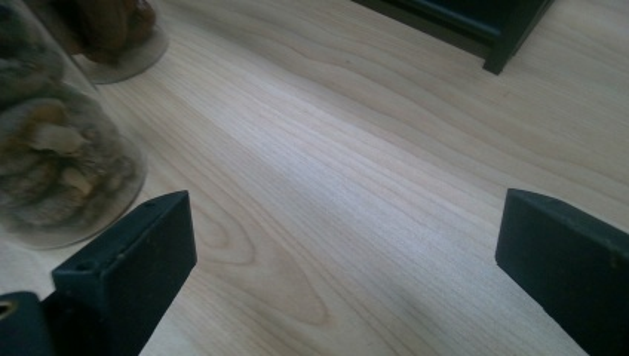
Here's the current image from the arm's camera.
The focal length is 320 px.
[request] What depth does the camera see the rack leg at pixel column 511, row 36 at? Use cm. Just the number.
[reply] 15
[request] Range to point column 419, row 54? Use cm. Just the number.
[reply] 18
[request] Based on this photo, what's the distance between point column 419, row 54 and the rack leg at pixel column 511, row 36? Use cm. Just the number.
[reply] 4
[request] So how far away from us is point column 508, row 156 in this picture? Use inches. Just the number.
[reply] 6
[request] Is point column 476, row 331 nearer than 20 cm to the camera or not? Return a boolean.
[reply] true
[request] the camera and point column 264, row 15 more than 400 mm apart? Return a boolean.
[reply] false
